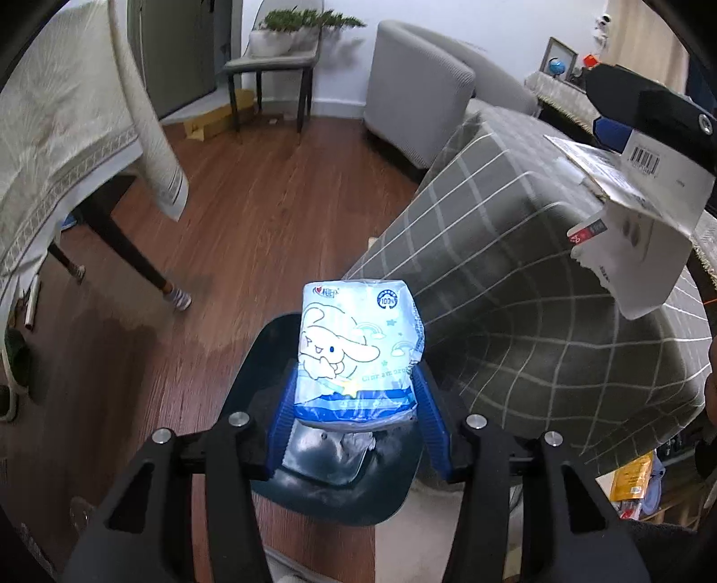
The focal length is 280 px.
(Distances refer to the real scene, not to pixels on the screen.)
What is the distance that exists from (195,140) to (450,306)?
1.565 m

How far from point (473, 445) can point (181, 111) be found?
2442 millimetres

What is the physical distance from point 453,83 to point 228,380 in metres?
1.043

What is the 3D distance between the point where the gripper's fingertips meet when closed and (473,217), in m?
0.144

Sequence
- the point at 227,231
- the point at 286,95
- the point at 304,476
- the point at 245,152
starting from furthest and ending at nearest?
1. the point at 286,95
2. the point at 245,152
3. the point at 227,231
4. the point at 304,476

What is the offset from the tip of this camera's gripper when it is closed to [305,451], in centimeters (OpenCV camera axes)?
(-9.9, 26.5, 33.9)

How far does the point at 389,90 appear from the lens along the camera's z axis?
2.847ft

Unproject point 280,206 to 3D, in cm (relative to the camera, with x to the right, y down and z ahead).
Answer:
(-25.4, -30.4, 86.5)

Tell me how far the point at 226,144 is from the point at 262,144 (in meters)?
0.203

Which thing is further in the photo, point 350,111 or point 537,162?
point 350,111

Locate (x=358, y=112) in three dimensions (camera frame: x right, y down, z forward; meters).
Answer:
(0.010, -1.104, 1.381)

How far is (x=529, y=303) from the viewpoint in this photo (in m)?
0.199

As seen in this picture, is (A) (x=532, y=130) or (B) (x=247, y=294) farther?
(B) (x=247, y=294)

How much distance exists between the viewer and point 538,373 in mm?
166

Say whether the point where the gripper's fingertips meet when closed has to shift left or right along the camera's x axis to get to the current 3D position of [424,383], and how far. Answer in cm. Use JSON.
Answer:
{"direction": "right", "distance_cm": 2.6}

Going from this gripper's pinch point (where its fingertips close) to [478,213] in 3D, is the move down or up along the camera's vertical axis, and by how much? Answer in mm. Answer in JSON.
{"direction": "up", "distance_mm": 98}

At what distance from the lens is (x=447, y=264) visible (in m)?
0.221

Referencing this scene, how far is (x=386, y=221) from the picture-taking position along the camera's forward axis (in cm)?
88.6

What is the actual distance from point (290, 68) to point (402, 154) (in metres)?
0.666

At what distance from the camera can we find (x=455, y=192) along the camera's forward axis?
0.213 metres

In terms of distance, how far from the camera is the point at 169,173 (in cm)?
33.2

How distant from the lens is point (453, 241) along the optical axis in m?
0.209

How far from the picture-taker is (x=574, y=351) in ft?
0.453

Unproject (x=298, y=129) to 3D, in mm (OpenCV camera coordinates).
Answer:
(-269, -770, 1080)

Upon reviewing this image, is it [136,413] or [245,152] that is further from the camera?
[245,152]

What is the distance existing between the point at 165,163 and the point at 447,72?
2.737 feet

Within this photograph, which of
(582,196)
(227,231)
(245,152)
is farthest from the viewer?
(245,152)
